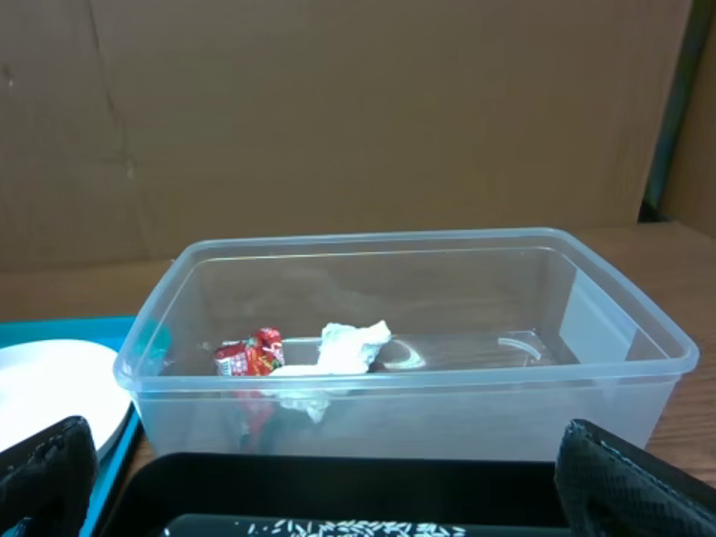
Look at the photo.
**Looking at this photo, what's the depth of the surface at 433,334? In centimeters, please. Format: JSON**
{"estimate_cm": 43.2}

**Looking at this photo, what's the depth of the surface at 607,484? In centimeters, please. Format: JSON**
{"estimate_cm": 8.2}

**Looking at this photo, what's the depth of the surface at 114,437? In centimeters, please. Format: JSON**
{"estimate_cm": 31.0}

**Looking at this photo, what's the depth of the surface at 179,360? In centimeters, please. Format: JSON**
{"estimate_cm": 33.0}

